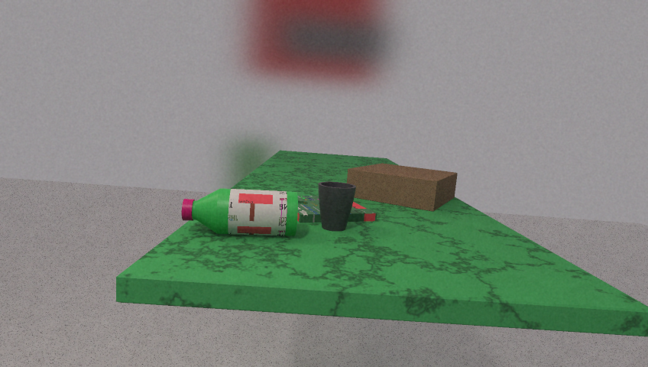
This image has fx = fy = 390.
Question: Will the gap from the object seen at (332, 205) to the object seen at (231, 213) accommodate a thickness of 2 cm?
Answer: yep

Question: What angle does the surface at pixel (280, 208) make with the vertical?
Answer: 26 degrees

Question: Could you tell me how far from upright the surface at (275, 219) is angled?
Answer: 3 degrees

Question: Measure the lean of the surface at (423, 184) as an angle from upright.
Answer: 0 degrees

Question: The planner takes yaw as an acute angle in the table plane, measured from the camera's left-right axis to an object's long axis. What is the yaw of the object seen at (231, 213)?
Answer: 9 degrees

